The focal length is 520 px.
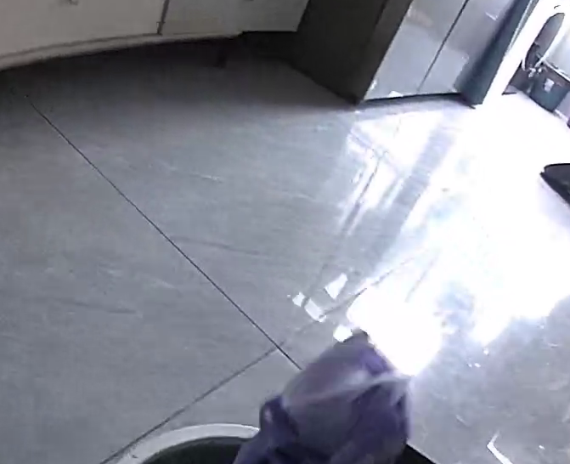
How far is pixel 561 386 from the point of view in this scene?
1.046 meters

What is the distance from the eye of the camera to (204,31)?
1446 millimetres

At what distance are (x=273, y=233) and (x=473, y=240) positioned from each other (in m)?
0.616

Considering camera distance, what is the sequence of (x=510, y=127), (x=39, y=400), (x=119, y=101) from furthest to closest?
1. (x=510, y=127)
2. (x=119, y=101)
3. (x=39, y=400)

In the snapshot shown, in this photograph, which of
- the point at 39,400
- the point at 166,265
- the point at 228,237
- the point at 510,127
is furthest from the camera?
the point at 510,127

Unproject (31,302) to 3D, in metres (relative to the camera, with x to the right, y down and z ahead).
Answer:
(-0.391, 0.093, 0.735)

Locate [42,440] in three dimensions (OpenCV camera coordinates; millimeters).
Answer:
(-314, 253, 576)

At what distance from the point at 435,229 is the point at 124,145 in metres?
0.790

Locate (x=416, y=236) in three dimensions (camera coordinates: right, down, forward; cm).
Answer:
(32.3, 0.5, 126.5)

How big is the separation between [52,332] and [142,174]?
1.476ft

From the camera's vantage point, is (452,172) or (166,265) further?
(452,172)

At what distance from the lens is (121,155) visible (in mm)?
1096

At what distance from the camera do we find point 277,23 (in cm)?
163.7

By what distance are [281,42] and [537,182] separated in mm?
1142

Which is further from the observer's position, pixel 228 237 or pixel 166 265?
pixel 228 237

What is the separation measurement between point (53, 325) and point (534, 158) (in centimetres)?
217.6

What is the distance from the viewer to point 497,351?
3.430ft

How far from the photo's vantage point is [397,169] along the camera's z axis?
4.939 feet

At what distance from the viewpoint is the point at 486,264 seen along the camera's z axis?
4.271 ft

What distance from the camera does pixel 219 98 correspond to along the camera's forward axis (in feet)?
4.764

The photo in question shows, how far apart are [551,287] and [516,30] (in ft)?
4.507

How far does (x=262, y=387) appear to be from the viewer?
76.6cm

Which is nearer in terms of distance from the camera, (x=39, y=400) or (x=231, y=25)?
(x=39, y=400)
